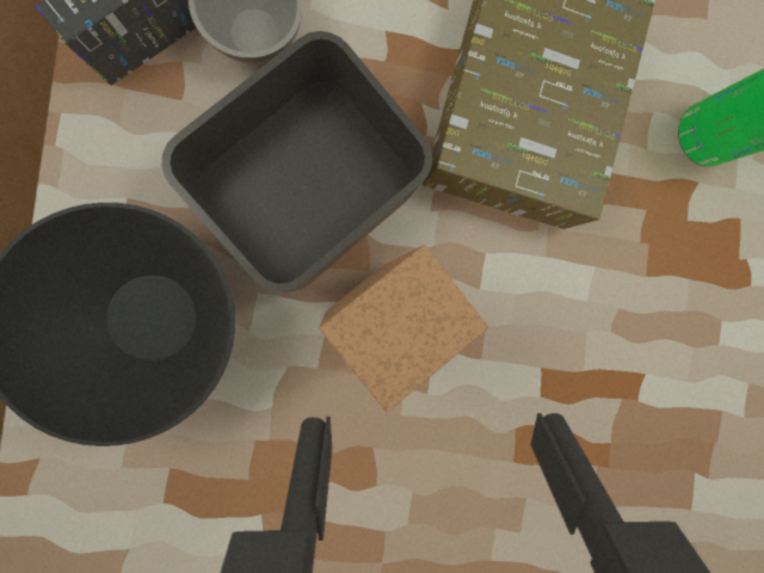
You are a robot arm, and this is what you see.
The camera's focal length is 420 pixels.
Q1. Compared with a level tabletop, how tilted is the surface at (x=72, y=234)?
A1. 63°

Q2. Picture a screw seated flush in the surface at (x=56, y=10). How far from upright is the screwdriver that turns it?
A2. 0°

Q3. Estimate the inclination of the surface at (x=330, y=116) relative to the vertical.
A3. 90°

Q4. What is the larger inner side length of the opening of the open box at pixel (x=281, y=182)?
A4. 15.6 cm

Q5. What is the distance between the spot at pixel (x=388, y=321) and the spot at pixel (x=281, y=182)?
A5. 21.5 cm

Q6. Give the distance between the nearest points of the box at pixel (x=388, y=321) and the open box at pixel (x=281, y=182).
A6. 2.8 cm

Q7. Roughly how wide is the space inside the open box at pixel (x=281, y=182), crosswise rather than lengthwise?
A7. 12.8 cm

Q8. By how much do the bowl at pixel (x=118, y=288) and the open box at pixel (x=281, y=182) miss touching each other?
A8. 0.9 cm

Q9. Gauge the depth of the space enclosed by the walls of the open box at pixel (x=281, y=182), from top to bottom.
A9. 6.3 cm

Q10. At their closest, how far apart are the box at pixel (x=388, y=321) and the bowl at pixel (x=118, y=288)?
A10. 6.2 cm

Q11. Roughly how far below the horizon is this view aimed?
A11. 83°

